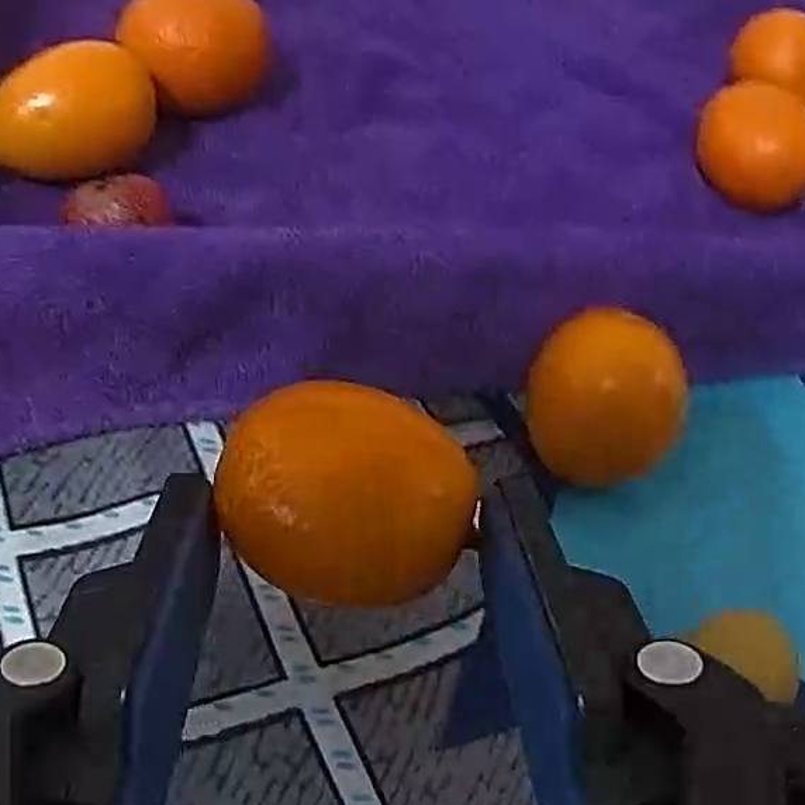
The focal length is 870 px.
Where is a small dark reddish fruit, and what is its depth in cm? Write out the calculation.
Location: (123, 200)
Opposite edges: (64, 199), (168, 199)
Size in the image = 168 − 64 = 104 px
Actual size ≈ 2.1 cm
Distance from the camera = focal length × actual size / size in the image = 870 × 2.1 / 104 = 17.6 cm
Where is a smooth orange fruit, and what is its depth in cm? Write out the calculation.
Location: (342, 493)
Opposite edges: (218, 463), (472, 527)
Size in the image = √((472 − 218)² + (527 − 463)²) = 262 px
Actual size ≈ 3.5 cm
Distance from the camera = focal length × actual size / size in the image = 870 × 3.5 / 262 = 11.6 cm
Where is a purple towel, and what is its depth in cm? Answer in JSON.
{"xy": [459, 162], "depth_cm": 23.1}
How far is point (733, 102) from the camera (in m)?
0.23
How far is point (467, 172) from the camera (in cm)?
22.8
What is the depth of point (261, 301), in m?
0.15
